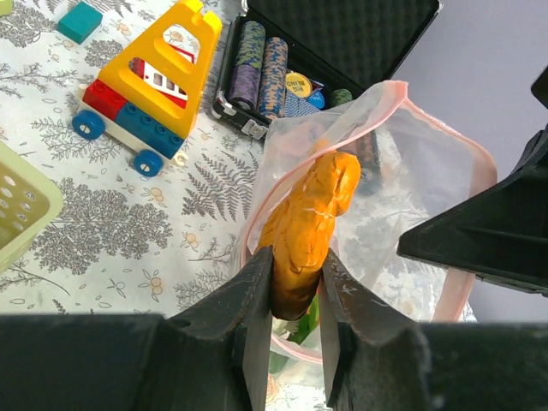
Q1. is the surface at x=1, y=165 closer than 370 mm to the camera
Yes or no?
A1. yes

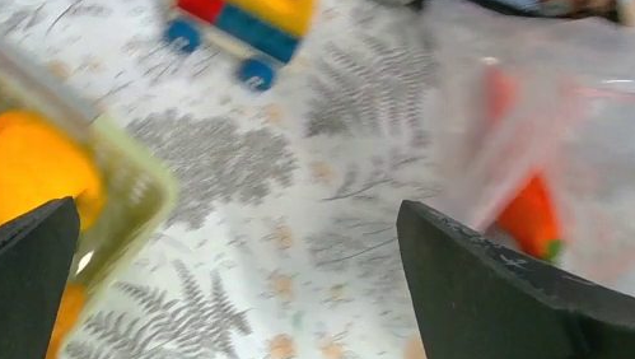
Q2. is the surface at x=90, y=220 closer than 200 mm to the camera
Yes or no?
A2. no

